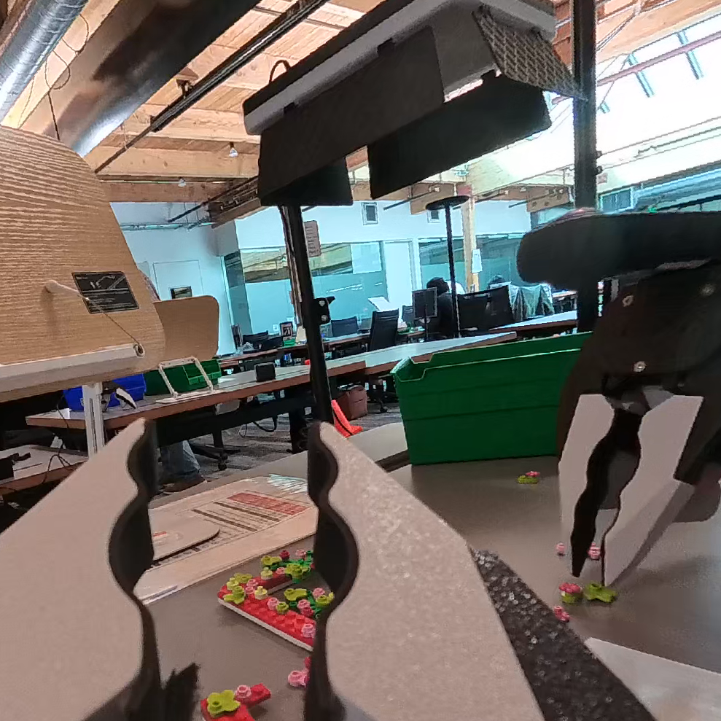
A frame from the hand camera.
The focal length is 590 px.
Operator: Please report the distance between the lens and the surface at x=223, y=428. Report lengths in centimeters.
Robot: 204.7 centimetres.
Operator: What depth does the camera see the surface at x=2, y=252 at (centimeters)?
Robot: 44.9 centimetres.
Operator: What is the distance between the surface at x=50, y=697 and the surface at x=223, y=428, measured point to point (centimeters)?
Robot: 205.6 centimetres.
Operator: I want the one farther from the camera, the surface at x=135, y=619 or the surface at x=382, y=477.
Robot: The surface at x=382, y=477.
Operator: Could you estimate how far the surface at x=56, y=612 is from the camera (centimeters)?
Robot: 6.9 centimetres.
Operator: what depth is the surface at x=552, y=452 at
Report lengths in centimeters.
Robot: 63.5 centimetres.
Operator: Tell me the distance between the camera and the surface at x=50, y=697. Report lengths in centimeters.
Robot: 5.6 centimetres.
